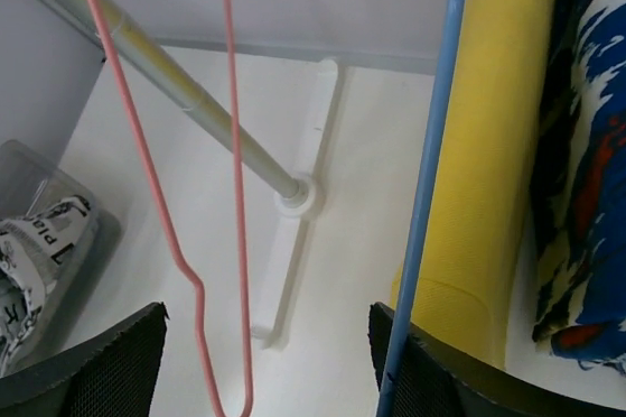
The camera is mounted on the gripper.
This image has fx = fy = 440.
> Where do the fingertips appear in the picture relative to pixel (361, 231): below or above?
below
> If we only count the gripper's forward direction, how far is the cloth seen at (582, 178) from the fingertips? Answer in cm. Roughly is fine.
8 cm
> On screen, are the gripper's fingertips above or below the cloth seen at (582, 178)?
below
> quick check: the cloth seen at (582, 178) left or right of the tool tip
right
